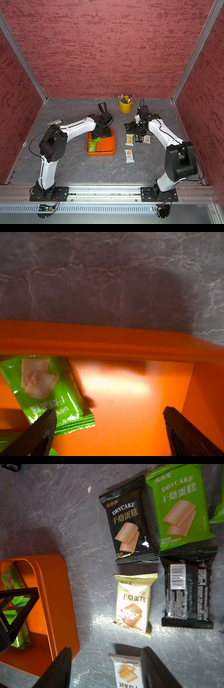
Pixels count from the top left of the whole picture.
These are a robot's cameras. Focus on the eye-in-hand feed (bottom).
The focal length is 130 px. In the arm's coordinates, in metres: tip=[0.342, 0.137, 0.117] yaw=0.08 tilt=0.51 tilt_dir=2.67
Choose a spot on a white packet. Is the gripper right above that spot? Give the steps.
White packet: pixel (126, 676)
Where the gripper would land: (135, 607)
Error right in the image ≈ -0.010 m
Error up in the image ≈ -0.107 m
Image right, in the arm's axes = (cos(yaw), sin(yaw)) = (cos(0.08), sin(0.08)) = (0.997, 0.080)
Image up, in the arm's axes = (-sin(yaw), cos(yaw)) = (-0.080, 0.997)
Move = error right × image right + error up × image up = -0.010 × (0.997, 0.080) + (-0.107) × (-0.080, 0.997) = (-0.001, -0.107) m
New position = tip + move = (0.342, 0.137) + (-0.001, -0.107) = (0.341, 0.030) m
Length of the move = √((-0.001)² + (-0.107)²) = 0.107 m
Lined up (within 0.02 m)? 0.107 ≥ 0.02, so no
